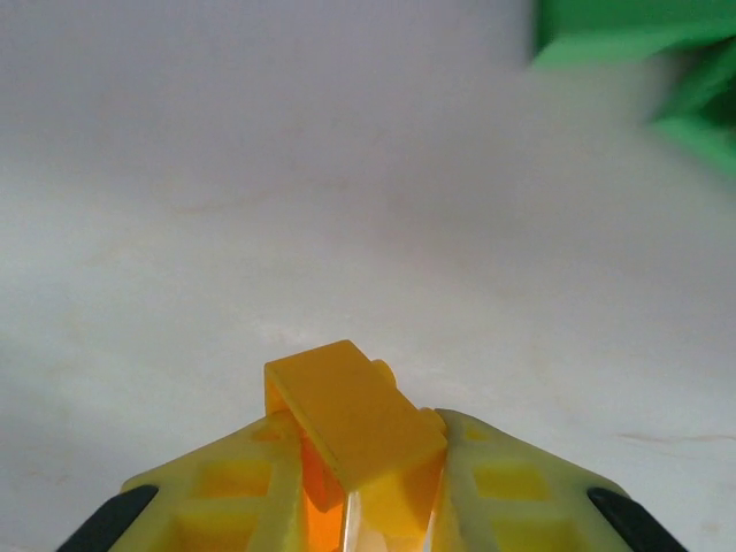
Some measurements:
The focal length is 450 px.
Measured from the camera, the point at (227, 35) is 140 millimeters away.
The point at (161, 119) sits 152 millimeters from the camera.
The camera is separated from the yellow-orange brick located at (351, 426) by 76 millimeters.
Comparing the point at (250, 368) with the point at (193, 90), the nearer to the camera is the point at (193, 90).
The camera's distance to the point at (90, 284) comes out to 176 millimeters.
